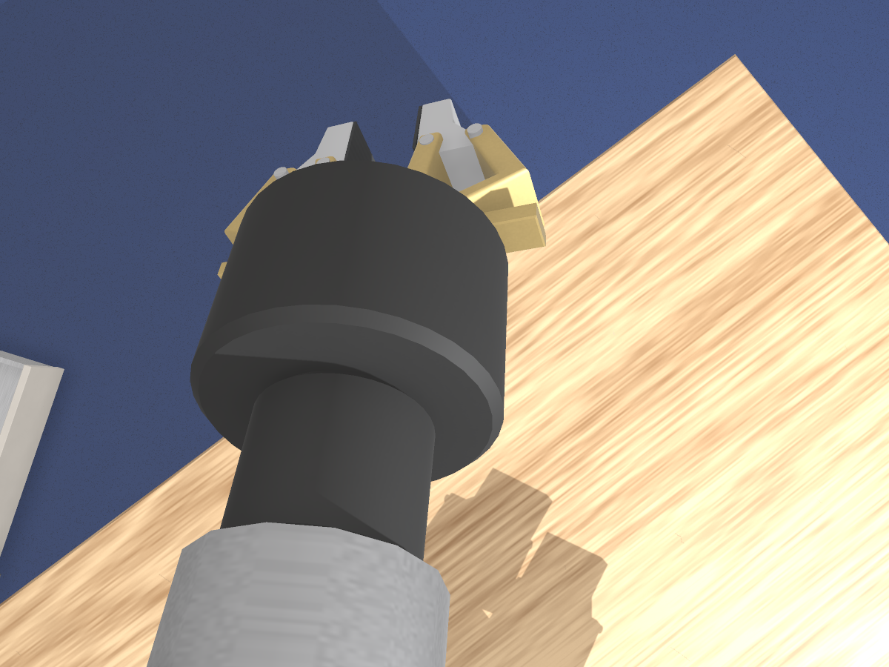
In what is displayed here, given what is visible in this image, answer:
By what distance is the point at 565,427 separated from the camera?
620 mm

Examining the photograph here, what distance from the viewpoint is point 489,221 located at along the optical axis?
0.208 m

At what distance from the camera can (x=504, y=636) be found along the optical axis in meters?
0.607

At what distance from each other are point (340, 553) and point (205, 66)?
1407mm

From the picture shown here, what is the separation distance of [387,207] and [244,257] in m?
0.037

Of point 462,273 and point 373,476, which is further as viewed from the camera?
point 462,273

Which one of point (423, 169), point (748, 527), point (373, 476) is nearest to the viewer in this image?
point (373, 476)

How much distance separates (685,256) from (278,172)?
45.5cm

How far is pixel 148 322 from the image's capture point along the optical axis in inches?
53.29

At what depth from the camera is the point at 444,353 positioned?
0.563 feet

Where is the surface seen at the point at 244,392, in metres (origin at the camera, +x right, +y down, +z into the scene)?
(-0.048, 0.014, 0.188)

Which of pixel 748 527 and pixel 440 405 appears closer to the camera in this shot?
pixel 440 405

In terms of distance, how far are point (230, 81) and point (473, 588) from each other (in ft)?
3.559

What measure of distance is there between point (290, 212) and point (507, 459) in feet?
1.498

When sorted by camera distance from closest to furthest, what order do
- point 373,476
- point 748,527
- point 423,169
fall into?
1. point 373,476
2. point 423,169
3. point 748,527

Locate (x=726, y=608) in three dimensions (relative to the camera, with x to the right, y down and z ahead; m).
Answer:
(0.219, 0.213, 0.609)

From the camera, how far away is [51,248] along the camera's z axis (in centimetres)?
136.4

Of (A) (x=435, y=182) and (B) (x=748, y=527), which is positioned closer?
(A) (x=435, y=182)

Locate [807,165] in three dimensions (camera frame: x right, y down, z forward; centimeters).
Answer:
(29.5, -13.6, 63.7)

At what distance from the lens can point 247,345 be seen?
0.174 m

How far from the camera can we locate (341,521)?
0.153 meters

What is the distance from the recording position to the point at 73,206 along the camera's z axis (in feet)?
4.493

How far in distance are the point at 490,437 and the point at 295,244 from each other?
0.220ft
